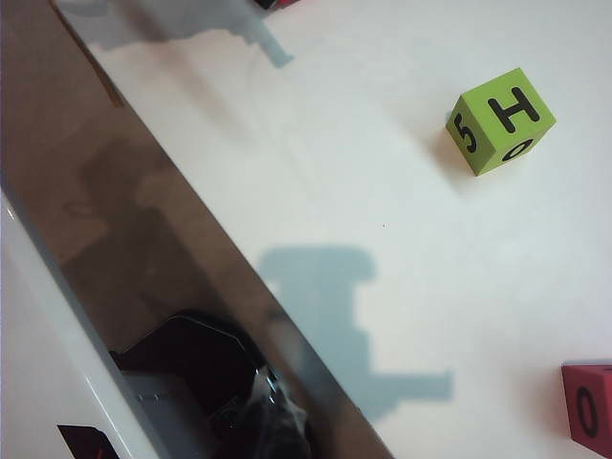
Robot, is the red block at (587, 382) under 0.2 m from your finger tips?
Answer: no
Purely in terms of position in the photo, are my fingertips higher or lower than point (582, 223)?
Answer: lower
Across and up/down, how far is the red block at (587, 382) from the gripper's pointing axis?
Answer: right: 7 in, then down: 6 in
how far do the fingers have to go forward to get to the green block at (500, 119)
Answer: 10 in
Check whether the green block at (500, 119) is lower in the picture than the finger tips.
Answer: no
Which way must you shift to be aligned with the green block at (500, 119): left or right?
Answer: right
